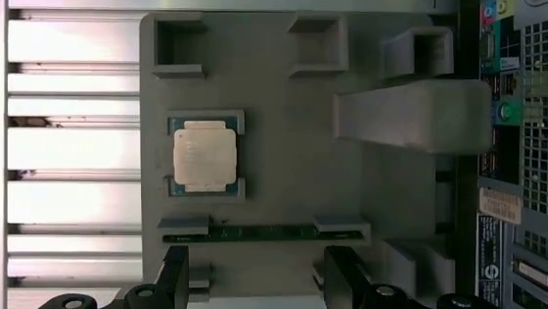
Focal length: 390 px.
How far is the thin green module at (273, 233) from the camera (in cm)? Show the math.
Actual size ≈ 13.1 cm
Edge pixels: (165, 235), (358, 232)
Size in the image = √((358 - 165)² + (235 - 232)²) = 193 px
Depth = focal length · actual size / size in the image = 390 · 13.1 / 193 = 26.5 cm
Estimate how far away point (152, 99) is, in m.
0.279
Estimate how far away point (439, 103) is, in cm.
14.6
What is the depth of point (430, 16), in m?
0.293
